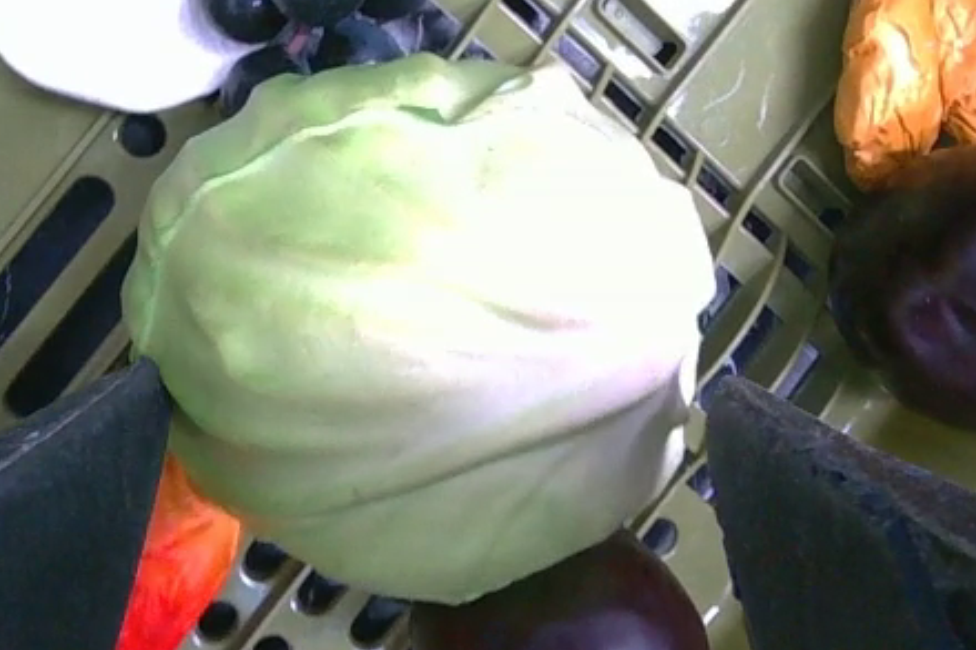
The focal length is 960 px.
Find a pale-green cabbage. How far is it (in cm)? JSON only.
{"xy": [418, 289], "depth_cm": 12.9}
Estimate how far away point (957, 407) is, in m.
0.212
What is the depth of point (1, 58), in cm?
19.5
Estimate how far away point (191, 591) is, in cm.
17.9
